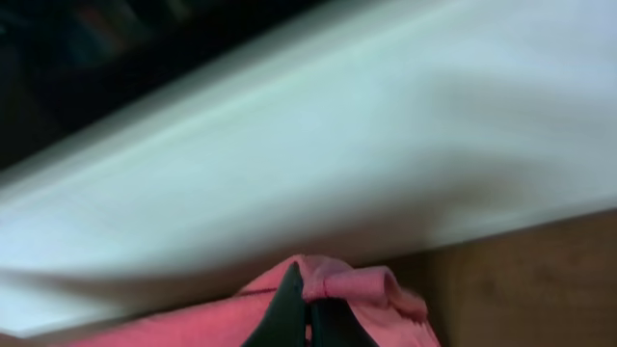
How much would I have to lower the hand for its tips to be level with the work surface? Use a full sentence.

The tool tip's height over the work surface is 16.2 inches.

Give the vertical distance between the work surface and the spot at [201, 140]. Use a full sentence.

Relative to the work surface, the height of the spot at [201, 140] is 13.0 inches.

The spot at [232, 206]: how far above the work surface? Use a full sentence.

Measured up from the work surface, the spot at [232, 206] is at 8.9 inches.

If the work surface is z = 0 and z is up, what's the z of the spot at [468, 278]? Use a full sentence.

Measured up from the work surface, the spot at [468, 278] is at 0.0 inches.

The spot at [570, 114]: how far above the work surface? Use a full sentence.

The spot at [570, 114] is 7.9 inches above the work surface.

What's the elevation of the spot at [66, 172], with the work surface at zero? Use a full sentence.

The spot at [66, 172] is 14.1 inches above the work surface.

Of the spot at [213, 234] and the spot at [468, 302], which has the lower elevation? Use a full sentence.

Of the spot at [213, 234] and the spot at [468, 302], the spot at [468, 302] is lower.

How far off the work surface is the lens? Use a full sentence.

The camera is 19.6 inches above the work surface.

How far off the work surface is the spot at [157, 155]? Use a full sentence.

Relative to the work surface, the height of the spot at [157, 155] is 13.2 inches.

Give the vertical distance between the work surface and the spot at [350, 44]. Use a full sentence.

The spot at [350, 44] is 14.1 inches above the work surface.

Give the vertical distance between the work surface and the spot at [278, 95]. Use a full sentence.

The spot at [278, 95] is 13.5 inches above the work surface.

